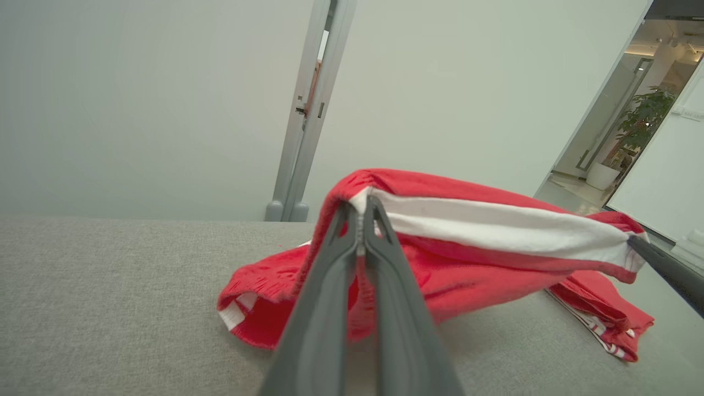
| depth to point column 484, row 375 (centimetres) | 25 |
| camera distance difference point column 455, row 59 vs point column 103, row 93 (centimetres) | 22 |
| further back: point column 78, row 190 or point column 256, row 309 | point column 78, row 190 |
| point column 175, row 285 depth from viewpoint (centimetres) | 24 |
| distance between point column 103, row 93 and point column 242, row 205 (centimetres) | 33 |
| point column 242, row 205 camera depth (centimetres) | 65 |
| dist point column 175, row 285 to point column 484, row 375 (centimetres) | 30 |
